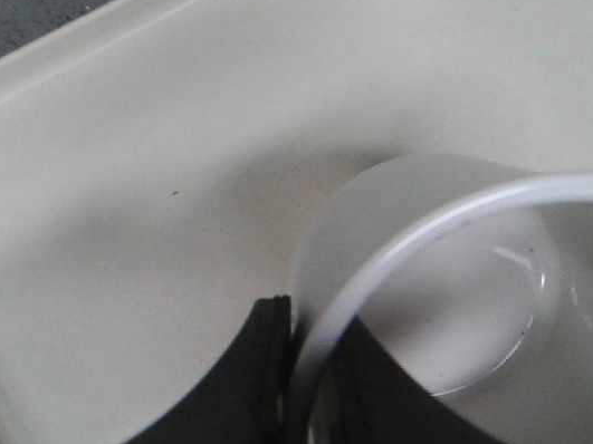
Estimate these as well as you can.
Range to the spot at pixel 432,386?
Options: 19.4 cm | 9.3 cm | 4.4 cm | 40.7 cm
19.4 cm
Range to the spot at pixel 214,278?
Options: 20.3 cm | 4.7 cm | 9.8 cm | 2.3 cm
20.3 cm
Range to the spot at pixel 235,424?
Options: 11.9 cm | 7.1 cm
7.1 cm
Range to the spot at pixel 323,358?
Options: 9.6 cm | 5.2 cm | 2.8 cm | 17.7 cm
9.6 cm
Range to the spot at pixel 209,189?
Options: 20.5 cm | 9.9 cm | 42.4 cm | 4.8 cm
20.5 cm
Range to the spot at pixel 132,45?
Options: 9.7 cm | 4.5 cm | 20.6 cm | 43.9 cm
20.6 cm
